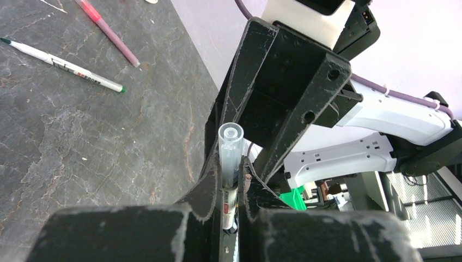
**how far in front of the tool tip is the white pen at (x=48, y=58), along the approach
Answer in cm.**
13.5 cm

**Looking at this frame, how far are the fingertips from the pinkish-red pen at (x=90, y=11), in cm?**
31.5 cm

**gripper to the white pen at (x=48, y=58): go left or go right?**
left

